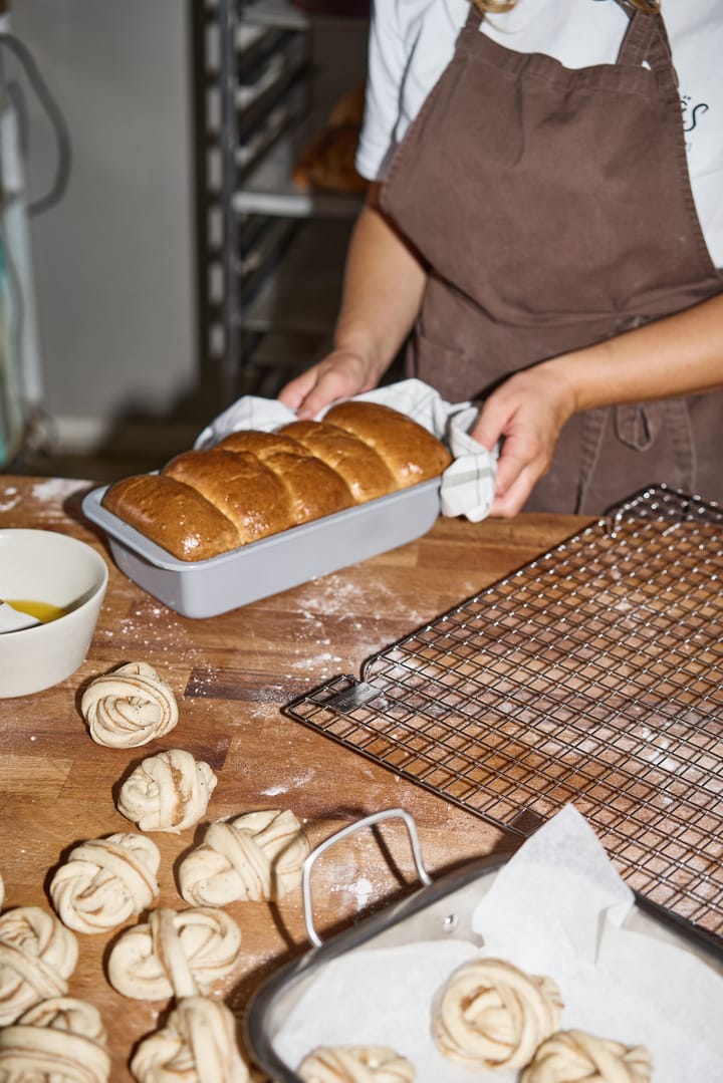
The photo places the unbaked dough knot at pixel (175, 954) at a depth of 0.97 m.
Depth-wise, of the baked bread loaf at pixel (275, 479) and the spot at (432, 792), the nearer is the spot at (432, 792).
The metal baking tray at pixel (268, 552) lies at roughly 1.26 m from the camera.
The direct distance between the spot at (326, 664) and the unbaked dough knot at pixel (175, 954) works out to 0.30 m.
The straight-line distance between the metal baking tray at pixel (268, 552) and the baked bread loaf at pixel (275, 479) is 0.07 m.
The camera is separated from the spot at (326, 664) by 1.22 m.
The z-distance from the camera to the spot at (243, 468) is 1.29 m.
